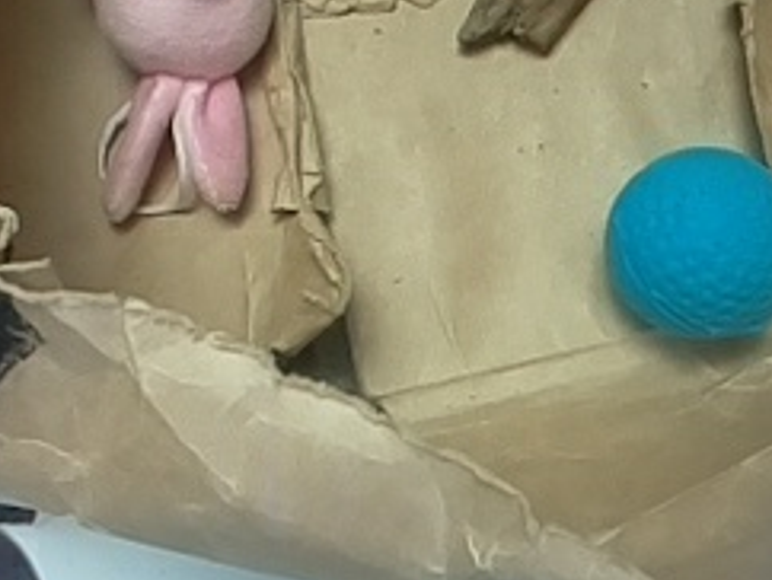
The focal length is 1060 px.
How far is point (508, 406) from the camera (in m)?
0.234
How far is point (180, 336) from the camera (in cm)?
11.8
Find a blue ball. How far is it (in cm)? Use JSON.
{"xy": [703, 227], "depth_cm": 21.1}
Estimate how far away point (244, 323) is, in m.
0.228
